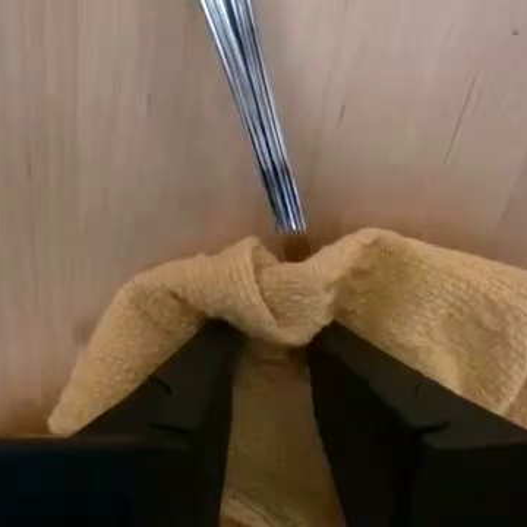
- Camera frame vertical offset sign from the gripper's centerline for the silverware handle at (251, 109): up
- the silverware handle at (251, 109) depth estimate: 9.1 centimetres
- the silverware handle at (251, 109) lateral offset from jaws: 0.6 centimetres left
